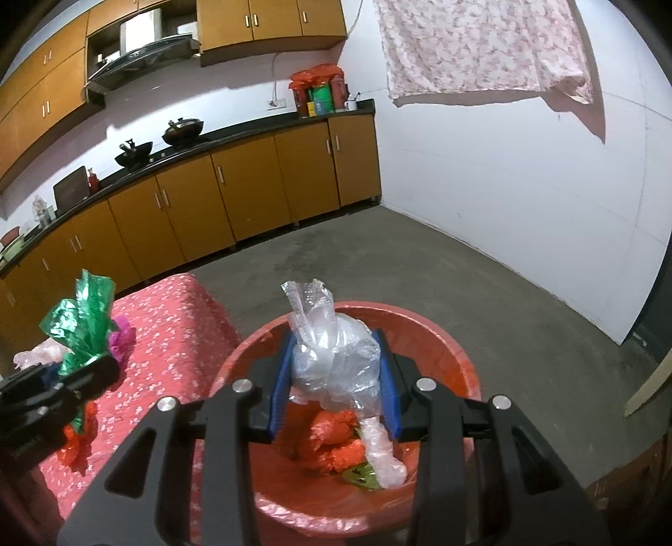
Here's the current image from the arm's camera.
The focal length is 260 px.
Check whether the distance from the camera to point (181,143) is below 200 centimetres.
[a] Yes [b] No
[a] Yes
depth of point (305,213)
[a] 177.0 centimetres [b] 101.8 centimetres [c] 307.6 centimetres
[a] 177.0 centimetres
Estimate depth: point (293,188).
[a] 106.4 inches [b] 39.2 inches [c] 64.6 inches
[c] 64.6 inches
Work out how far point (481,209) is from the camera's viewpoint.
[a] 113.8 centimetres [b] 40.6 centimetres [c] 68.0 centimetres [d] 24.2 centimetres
[a] 113.8 centimetres
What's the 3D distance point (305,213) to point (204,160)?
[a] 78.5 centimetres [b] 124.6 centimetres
[a] 78.5 centimetres
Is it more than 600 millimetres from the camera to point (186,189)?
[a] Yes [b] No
[a] Yes
